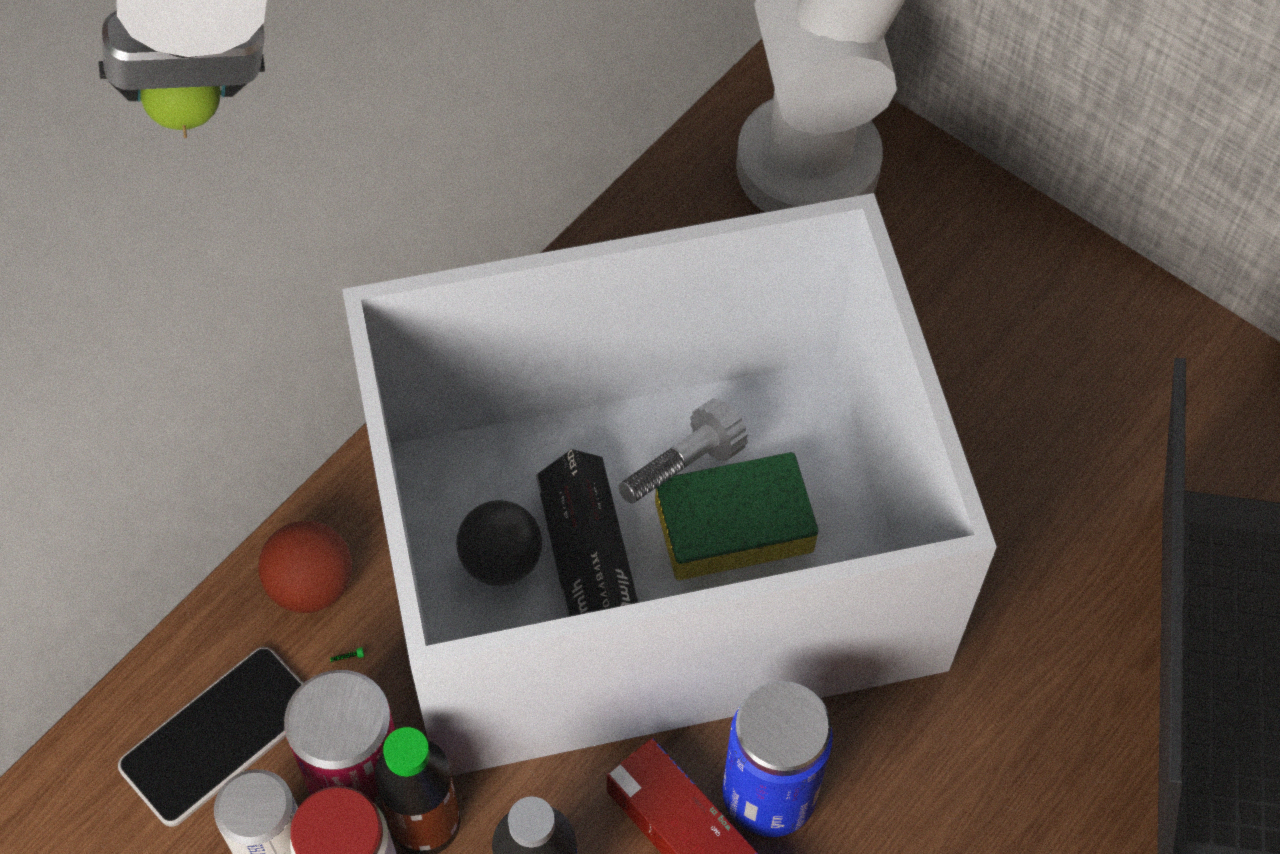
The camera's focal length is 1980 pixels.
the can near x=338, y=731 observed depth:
139 centimetres.
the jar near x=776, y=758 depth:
134 centimetres.
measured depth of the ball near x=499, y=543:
151 centimetres.
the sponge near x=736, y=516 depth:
155 centimetres.
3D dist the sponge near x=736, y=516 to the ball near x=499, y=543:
19 centimetres.
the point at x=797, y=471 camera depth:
157 centimetres.
